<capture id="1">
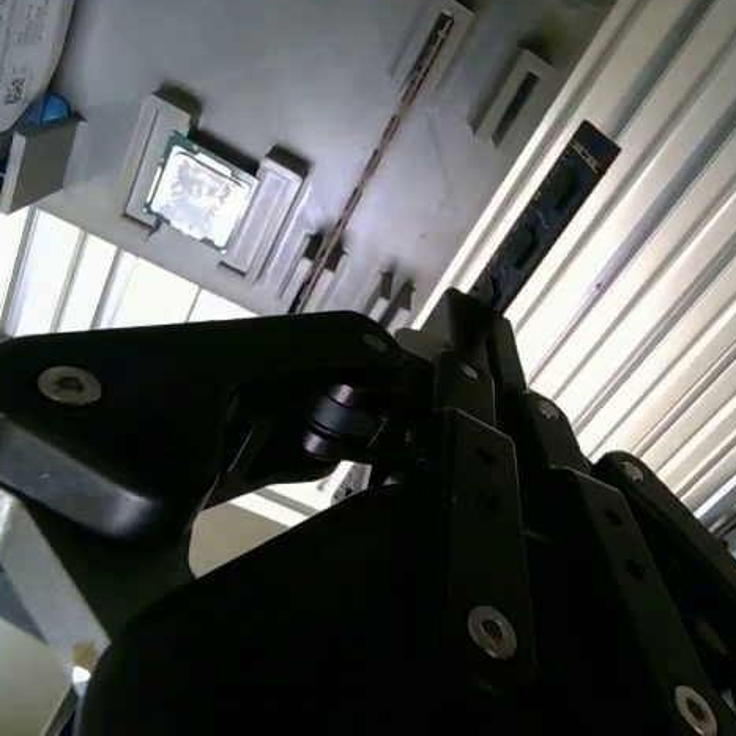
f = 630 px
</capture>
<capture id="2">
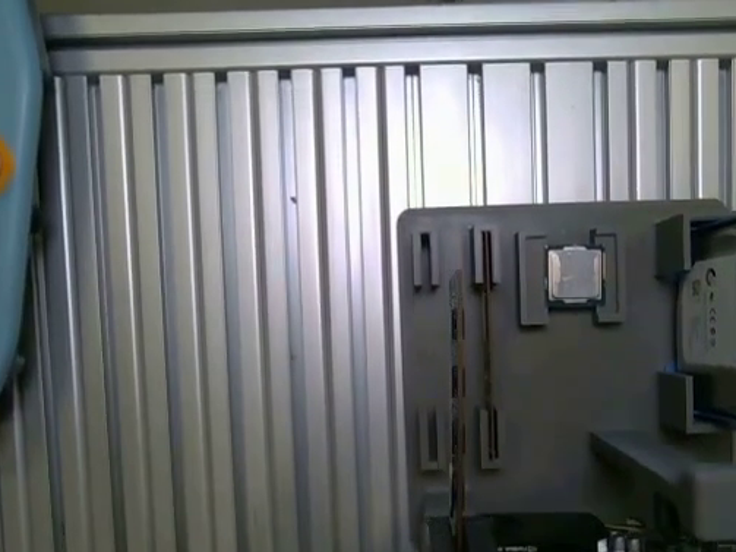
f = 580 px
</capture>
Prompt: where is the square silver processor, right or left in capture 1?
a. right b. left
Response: b

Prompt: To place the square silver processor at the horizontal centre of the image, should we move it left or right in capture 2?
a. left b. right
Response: a

